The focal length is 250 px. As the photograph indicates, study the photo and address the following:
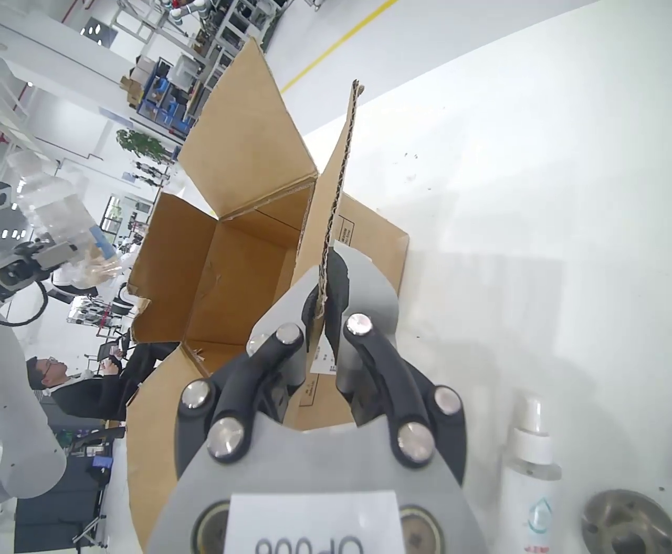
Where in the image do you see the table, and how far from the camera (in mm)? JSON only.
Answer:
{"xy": [526, 184], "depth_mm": 237}

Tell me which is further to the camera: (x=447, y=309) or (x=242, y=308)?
(x=242, y=308)

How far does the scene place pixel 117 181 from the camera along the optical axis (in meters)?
5.540

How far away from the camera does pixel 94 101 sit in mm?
4302

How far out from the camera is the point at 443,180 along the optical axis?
31.2cm

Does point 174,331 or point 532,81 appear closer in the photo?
point 532,81

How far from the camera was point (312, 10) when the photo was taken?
2.893 m

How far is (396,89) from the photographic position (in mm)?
425

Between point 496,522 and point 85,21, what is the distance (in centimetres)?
754.9

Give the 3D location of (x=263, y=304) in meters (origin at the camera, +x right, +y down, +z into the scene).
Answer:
(-0.113, 0.065, 0.454)

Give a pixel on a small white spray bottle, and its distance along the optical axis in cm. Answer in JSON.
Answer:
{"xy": [531, 488], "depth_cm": 15.6}

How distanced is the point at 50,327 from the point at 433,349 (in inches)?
243.54

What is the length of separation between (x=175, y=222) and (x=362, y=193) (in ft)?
0.956

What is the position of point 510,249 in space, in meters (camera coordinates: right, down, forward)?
(0.178, -0.018, 0.235)

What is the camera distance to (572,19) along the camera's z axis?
227 mm

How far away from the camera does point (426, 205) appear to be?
1.054 ft

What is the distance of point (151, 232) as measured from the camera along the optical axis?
1.126ft

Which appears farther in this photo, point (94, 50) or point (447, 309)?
point (94, 50)

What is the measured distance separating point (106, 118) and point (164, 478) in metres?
7.276
